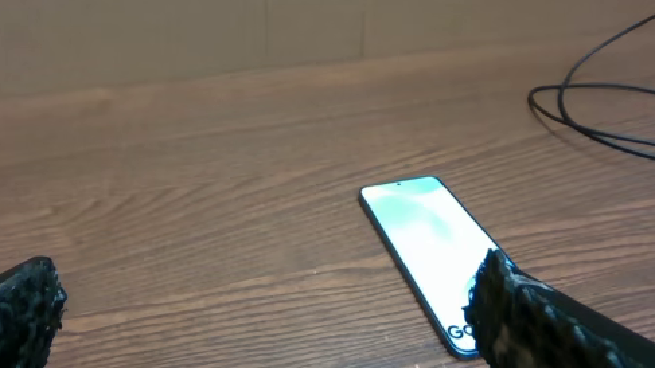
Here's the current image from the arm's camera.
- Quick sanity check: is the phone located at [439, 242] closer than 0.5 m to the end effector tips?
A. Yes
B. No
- A
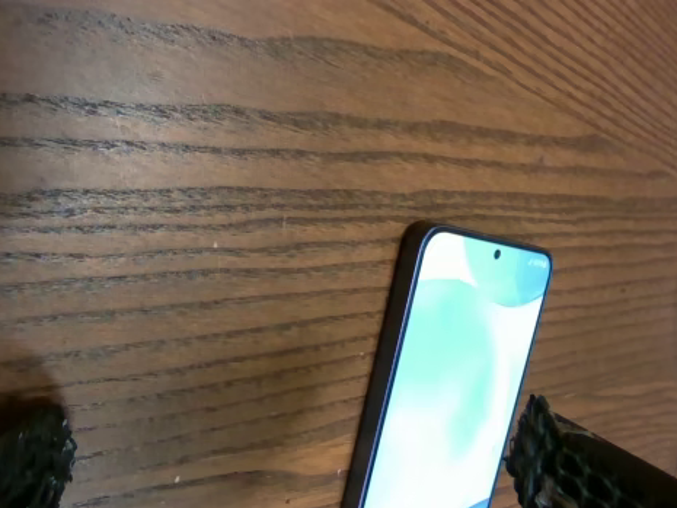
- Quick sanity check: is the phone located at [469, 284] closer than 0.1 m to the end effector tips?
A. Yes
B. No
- A
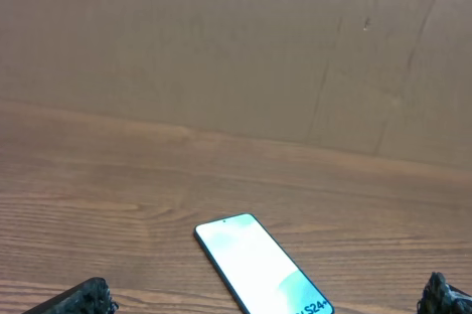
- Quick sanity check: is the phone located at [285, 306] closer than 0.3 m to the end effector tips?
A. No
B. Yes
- B
